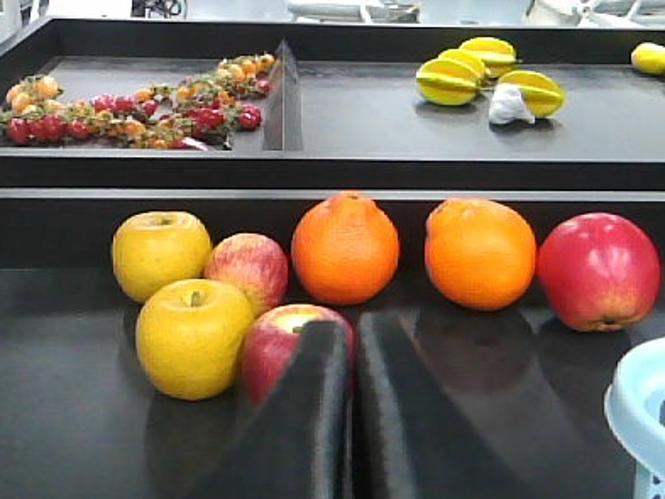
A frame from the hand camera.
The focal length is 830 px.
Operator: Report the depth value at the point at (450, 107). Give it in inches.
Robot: 49.2 in
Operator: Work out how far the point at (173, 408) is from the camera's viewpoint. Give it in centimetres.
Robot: 58.5 cm
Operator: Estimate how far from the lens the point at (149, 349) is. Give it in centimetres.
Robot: 57.0 cm
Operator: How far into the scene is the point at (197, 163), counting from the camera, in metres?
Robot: 0.840 m
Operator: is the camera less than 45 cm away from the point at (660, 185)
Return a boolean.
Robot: false
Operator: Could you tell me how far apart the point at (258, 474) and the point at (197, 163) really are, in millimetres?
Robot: 776 mm
